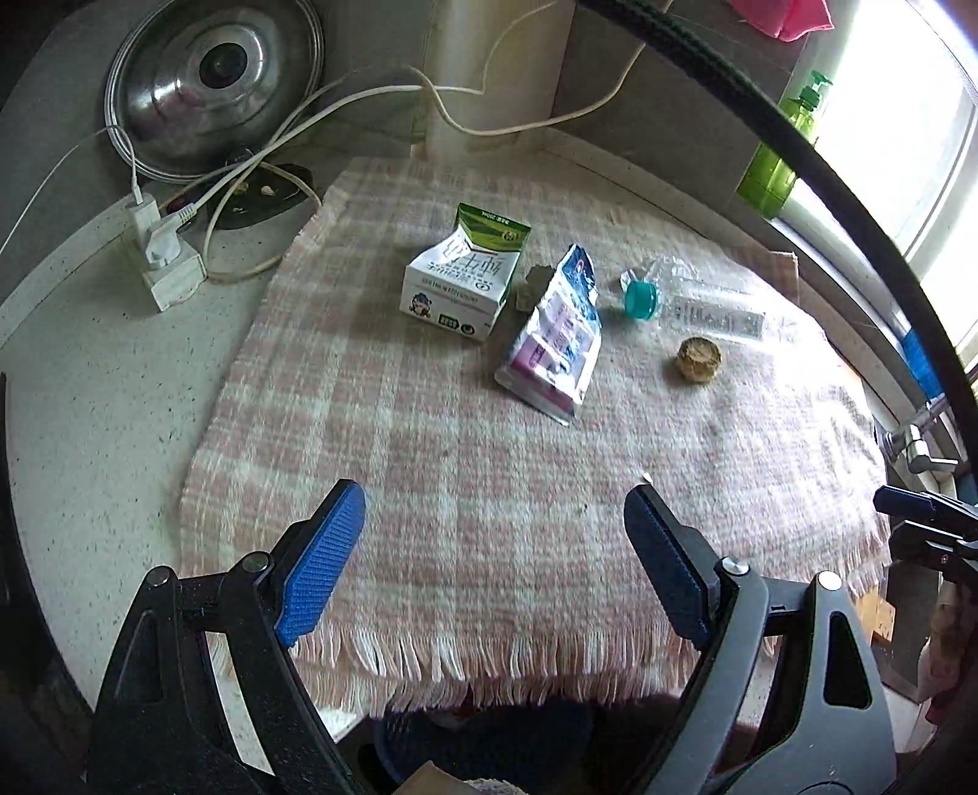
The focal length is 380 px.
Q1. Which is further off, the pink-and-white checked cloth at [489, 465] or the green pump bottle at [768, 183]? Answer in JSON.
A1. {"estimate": "green pump bottle"}

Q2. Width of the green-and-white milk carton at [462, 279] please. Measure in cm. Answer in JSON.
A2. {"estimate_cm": 6.3}

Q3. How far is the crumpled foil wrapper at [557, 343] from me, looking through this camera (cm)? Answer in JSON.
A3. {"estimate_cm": 24.6}

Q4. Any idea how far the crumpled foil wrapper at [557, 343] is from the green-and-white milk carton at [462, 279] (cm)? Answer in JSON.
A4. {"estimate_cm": 7.5}

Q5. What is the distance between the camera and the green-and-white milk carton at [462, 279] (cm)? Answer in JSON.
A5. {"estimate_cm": 23.1}

